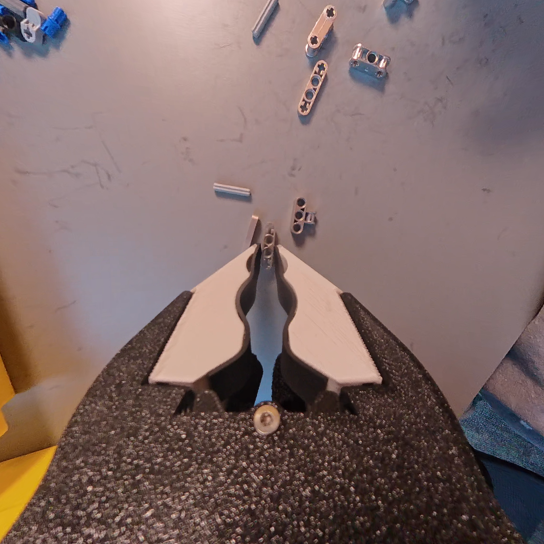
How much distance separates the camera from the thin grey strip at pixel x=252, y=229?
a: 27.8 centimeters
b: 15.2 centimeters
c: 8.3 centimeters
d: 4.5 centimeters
b
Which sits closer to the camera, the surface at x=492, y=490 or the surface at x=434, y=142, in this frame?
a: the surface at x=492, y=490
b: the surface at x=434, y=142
b
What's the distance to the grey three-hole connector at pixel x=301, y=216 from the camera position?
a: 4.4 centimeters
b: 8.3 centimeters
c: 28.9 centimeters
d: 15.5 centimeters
d
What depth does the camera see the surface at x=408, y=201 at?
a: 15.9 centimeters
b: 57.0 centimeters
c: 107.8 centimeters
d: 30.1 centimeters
a
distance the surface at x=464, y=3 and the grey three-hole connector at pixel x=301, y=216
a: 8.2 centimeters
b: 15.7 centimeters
b
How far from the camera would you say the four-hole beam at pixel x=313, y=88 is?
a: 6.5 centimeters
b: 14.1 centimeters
b
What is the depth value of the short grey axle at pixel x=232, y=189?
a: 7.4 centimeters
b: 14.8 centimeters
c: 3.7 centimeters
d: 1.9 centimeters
b
